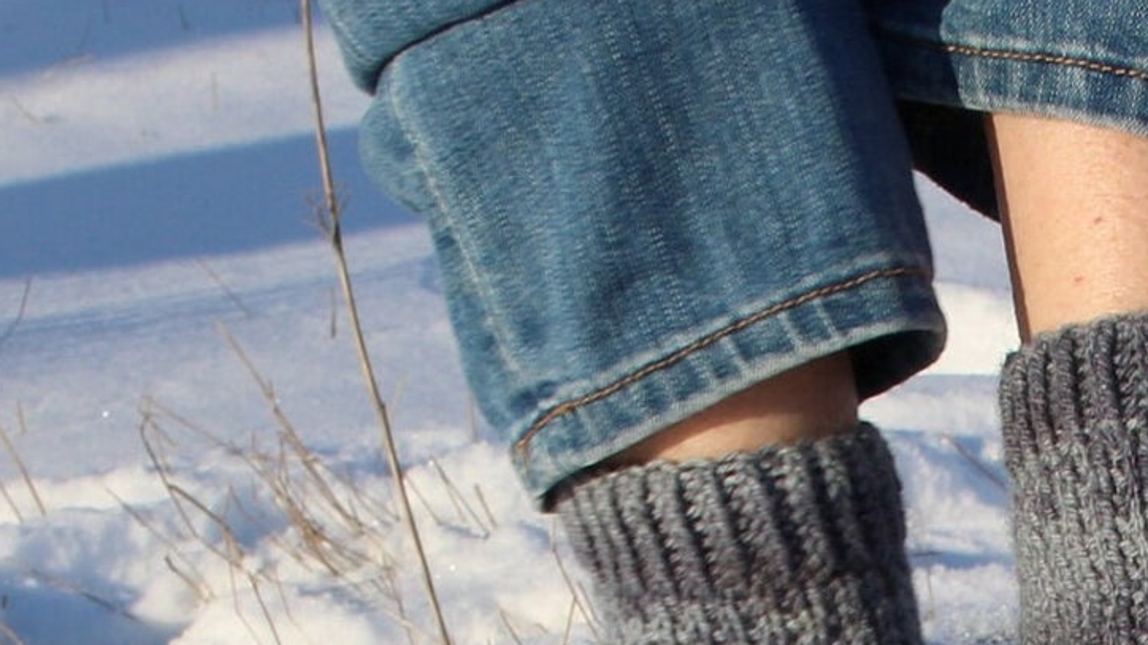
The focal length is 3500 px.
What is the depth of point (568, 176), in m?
0.813
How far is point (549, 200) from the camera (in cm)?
81.5
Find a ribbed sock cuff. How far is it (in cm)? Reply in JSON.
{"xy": [741, 523], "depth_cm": 83.5}
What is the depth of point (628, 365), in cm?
82.4
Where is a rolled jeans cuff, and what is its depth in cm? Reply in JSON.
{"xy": [657, 194], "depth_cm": 81.6}
